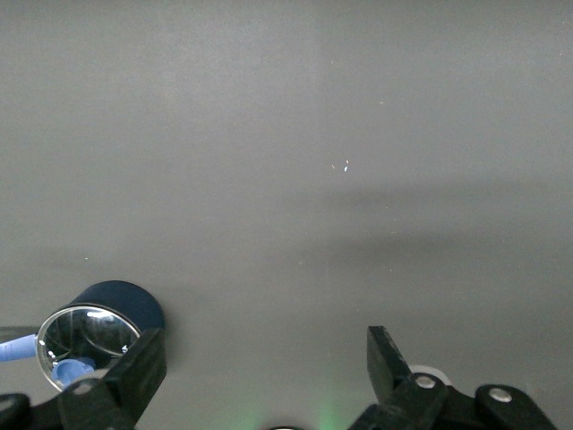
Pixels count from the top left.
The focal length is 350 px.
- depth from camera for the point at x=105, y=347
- roughly 21.7 inches
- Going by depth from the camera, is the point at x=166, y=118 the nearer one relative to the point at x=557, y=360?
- yes
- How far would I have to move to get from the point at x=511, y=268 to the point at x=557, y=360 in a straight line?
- roughly 8.3 inches
